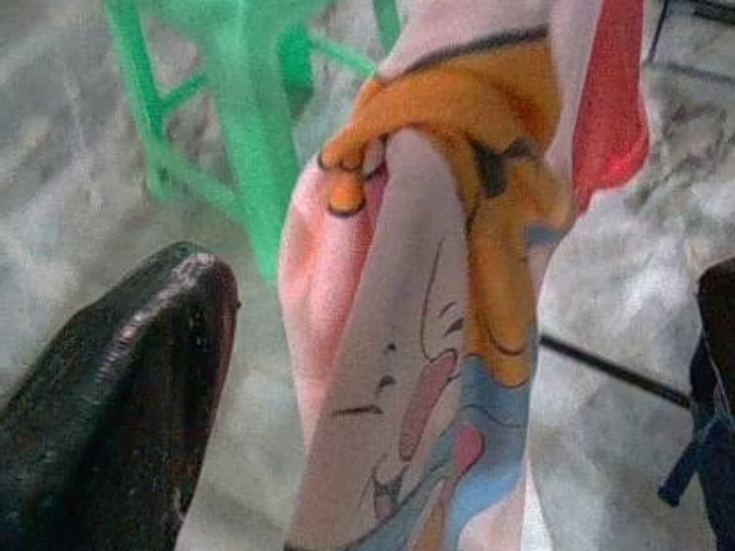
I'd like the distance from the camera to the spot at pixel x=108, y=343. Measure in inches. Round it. 3 in
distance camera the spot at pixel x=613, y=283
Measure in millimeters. 901 mm
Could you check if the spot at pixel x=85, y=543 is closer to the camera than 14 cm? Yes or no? yes
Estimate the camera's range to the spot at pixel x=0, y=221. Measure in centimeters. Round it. 105 cm
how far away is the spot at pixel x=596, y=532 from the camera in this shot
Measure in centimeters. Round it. 74 cm
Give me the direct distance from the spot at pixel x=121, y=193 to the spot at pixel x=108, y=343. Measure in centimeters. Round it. 105 cm
